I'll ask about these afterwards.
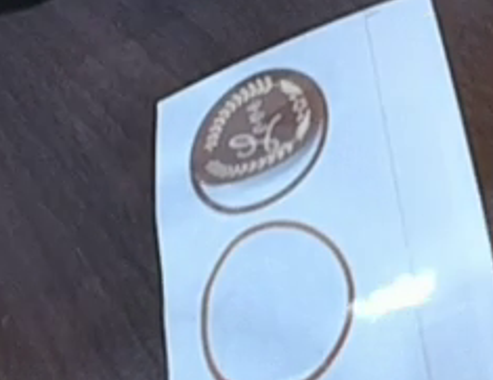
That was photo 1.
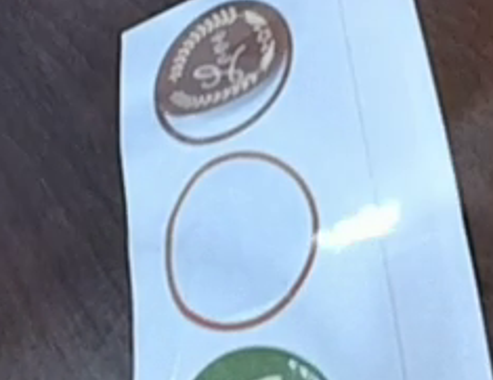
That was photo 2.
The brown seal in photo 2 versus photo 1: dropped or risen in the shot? risen
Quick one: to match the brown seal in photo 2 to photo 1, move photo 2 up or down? down
